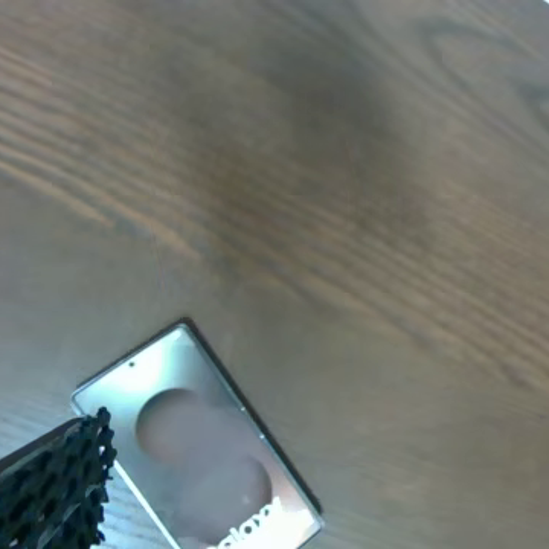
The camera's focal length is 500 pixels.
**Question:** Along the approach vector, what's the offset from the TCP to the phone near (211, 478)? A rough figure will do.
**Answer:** Around 15 cm forward.

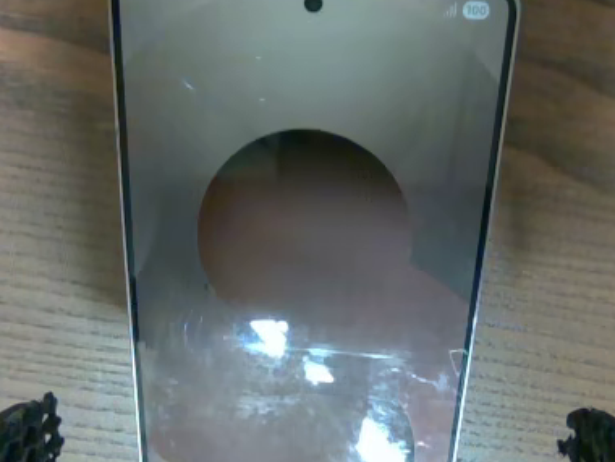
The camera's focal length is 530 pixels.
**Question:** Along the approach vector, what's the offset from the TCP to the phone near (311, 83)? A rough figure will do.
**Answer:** Around 3 cm forward.

